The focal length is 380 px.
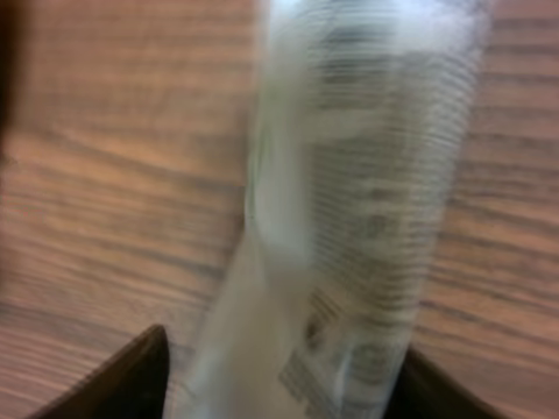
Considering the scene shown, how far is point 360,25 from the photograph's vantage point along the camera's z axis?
0.108m

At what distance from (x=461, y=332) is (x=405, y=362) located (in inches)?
2.66

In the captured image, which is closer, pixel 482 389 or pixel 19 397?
pixel 482 389

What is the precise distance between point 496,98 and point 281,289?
0.291 ft

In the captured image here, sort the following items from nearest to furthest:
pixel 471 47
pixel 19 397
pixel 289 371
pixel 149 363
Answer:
pixel 149 363 < pixel 471 47 < pixel 289 371 < pixel 19 397

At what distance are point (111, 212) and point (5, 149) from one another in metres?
0.047

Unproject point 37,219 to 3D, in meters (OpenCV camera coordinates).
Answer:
(-0.092, 0.004, 0.140)

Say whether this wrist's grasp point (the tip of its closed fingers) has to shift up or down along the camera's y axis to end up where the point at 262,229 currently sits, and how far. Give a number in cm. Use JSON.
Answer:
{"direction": "up", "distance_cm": 2.8}

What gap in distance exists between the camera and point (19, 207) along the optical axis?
14.1cm

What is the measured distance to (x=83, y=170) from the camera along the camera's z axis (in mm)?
134

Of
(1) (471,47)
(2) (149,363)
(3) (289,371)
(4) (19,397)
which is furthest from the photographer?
(4) (19,397)

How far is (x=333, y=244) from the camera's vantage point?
12.1 cm

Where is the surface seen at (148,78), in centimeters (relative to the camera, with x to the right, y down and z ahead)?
(-4.4, -4.4, 12.4)

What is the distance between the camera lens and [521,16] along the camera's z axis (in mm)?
108

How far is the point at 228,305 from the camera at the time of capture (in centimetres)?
13.5

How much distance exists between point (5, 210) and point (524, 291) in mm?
188

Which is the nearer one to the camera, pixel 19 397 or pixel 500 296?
pixel 500 296

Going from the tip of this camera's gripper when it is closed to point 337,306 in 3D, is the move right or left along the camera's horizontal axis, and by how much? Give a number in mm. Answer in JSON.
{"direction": "right", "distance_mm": 22}

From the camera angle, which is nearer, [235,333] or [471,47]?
[471,47]

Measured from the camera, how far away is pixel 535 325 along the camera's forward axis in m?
0.125

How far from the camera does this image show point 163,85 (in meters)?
0.124

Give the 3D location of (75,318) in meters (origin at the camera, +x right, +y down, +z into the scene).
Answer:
(-0.082, 0.043, 0.147)

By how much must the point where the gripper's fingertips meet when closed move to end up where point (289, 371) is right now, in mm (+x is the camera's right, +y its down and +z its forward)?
(7, 22, 36)

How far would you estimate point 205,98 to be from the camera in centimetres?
12.3

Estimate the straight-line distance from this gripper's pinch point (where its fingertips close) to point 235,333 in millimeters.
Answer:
44

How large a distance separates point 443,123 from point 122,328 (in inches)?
5.31

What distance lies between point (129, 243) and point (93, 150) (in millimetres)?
36
